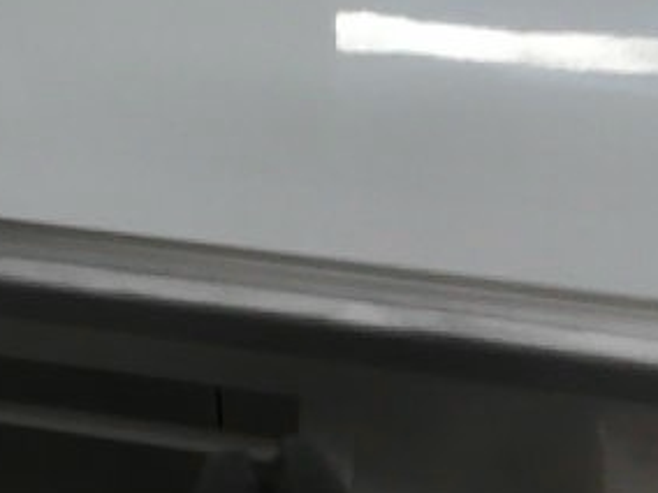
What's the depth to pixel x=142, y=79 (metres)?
0.304
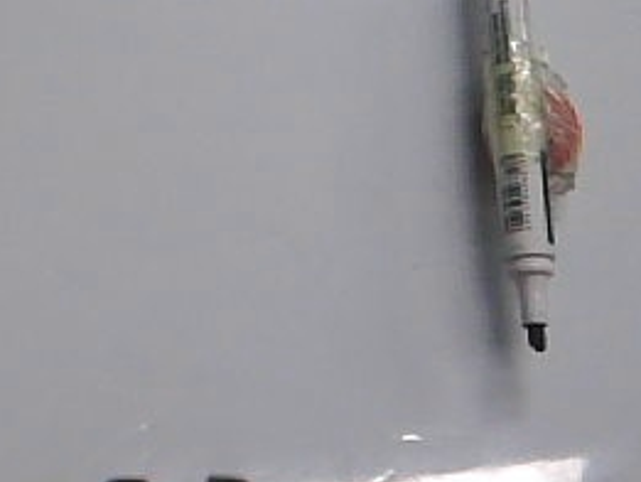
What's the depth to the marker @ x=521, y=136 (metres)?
0.361
